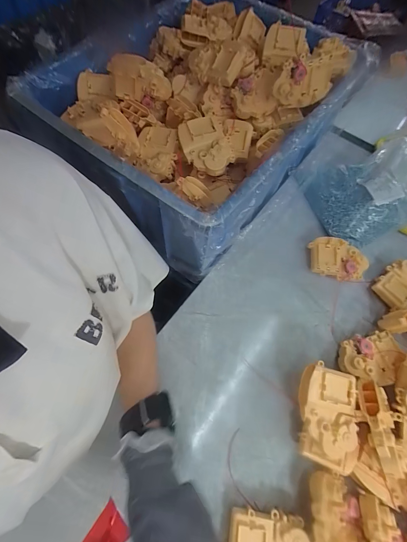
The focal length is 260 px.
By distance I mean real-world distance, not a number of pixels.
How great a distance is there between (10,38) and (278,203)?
1.205 metres

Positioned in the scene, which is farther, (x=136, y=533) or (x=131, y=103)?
(x=131, y=103)

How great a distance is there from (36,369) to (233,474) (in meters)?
0.302

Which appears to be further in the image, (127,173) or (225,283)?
(225,283)

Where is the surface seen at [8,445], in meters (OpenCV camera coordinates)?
(-0.139, 0.123, 0.194)

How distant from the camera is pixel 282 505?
1.173 feet

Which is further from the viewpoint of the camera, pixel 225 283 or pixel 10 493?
pixel 225 283

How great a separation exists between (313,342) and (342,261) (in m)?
0.156

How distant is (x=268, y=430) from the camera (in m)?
0.388

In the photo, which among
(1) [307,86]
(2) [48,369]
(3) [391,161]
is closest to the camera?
(2) [48,369]

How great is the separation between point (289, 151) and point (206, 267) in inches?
8.46

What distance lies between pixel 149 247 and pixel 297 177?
1.095 feet

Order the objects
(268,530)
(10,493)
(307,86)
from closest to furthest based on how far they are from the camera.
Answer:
1. (10,493)
2. (268,530)
3. (307,86)

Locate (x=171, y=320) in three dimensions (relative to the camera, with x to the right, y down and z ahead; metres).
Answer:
(-0.053, 0.079, 0.433)

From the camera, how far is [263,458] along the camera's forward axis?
0.375 meters

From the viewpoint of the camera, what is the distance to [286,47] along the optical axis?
0.455 m

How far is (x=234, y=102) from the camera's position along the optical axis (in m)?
0.440

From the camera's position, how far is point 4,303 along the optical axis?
0.555ft

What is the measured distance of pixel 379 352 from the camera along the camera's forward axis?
41.3cm

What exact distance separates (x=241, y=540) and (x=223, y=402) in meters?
0.139

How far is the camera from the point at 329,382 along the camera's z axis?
0.351 meters

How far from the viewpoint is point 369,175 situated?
50.2cm

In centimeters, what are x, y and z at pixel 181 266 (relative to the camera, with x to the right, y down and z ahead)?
(-4.0, -1.1, 48.8)
